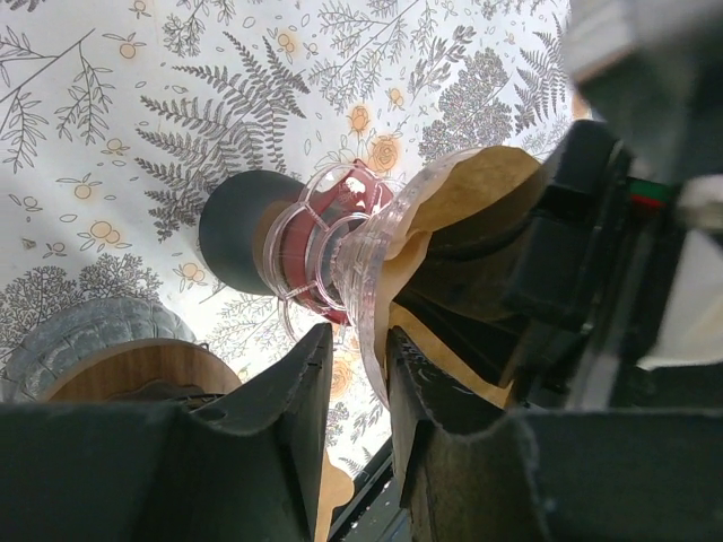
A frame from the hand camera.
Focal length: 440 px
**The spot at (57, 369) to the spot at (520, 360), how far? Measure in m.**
~0.221 m

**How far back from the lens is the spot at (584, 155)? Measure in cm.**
~9.8 cm

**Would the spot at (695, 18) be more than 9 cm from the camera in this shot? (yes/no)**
no

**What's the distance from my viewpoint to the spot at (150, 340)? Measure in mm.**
~203 mm

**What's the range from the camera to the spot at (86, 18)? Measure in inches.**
~9.7 in

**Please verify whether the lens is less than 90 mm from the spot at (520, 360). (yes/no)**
no

